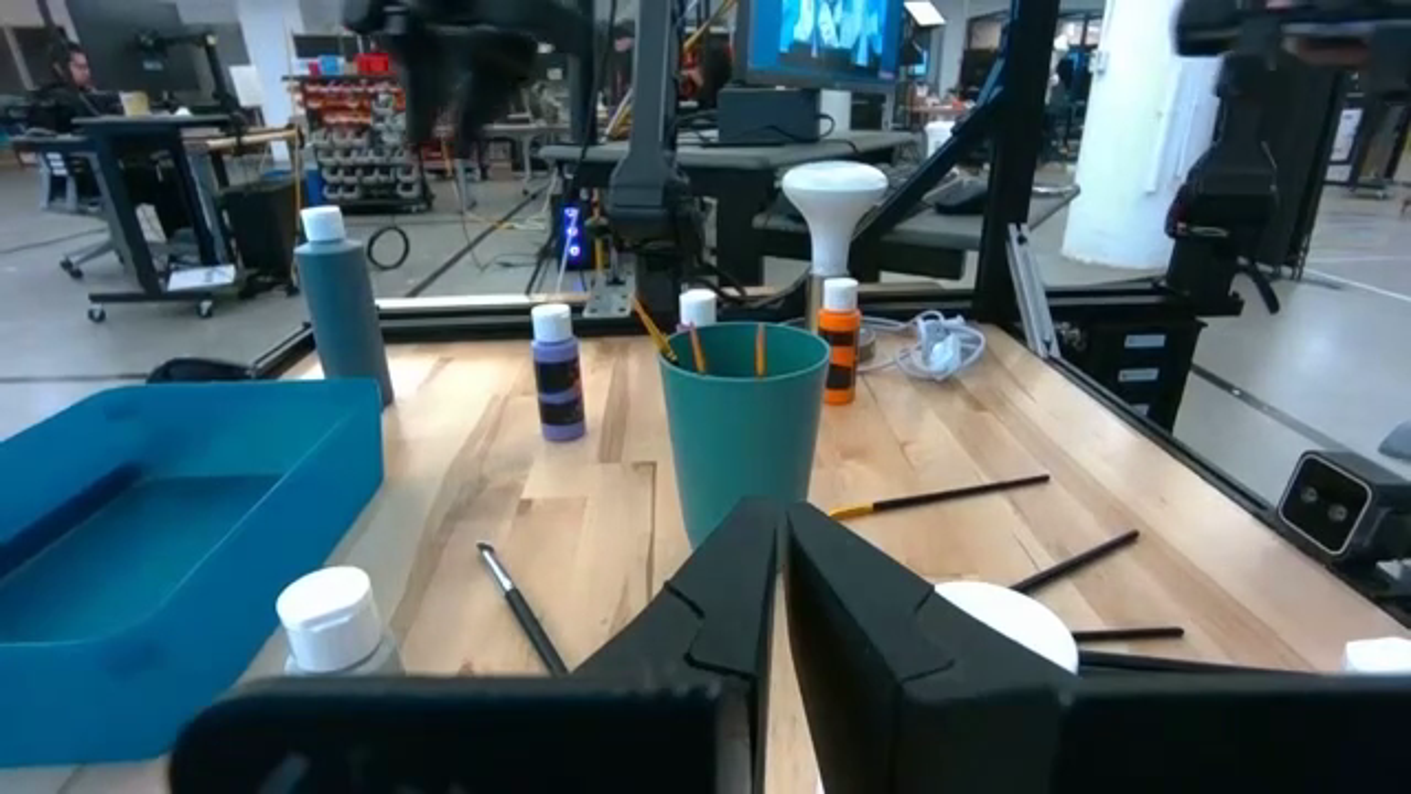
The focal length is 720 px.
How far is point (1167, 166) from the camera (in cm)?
326.0
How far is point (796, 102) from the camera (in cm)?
117.0
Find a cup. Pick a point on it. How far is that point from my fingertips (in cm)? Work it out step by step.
Where the fingertips would meet: pixel (778, 528), depth: about 11.0 cm
Cup: pixel (741, 417), depth: about 33.7 cm
Forward = object depth - fingertip depth = 33.7 - 11.0 = 22.7 cm
Right of the fingertips: about 0.4 cm
Down from the fingertips: about -1.2 cm
Total distance = sqrt(forward^2 + right^2 + down^2) = sqrt(22.7^2 + 0.4^2 + (-1.2)^2) = 22.7 cm
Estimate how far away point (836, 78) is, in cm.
120.0
